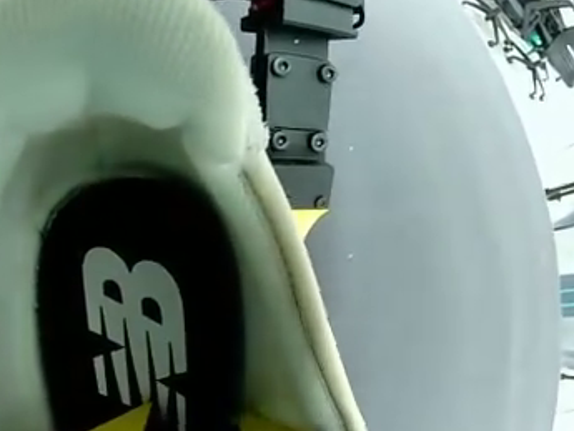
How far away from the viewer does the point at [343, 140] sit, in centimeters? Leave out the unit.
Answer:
18.7
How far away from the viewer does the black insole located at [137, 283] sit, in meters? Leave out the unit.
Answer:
0.090
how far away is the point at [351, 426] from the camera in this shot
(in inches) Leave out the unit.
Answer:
2.9
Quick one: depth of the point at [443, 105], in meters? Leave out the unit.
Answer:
0.245
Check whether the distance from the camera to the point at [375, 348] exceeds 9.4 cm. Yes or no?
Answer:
Yes
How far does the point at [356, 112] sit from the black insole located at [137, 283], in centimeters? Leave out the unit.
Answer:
15.8
